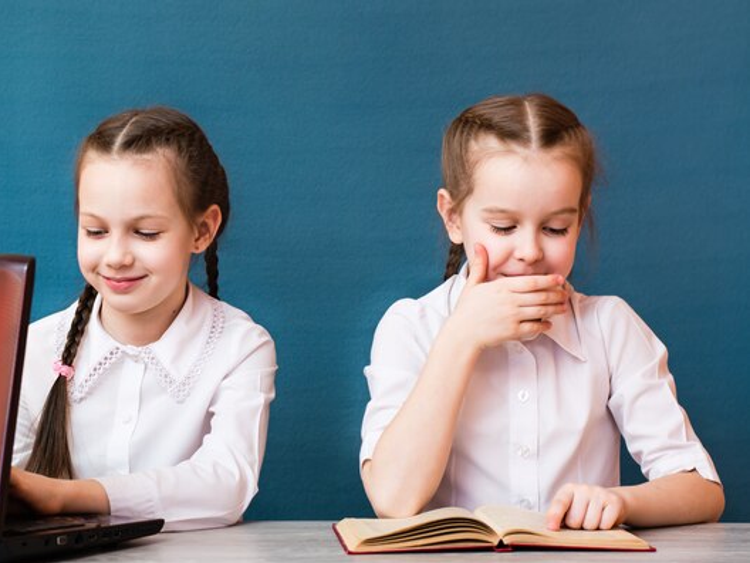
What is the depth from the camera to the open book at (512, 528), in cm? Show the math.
Edges: (335, 534), (632, 532)
Actual size parallel to the image plane ≈ 25.2 cm
Size in pixels = sqrt((632 - 335)^2 + (534 - 532)^2) = 297 px
Focal length ≈ 1750 px
Distance = focal length * actual size / size in pixels = 1750 * 25.2 / 297 = 148.5 cm
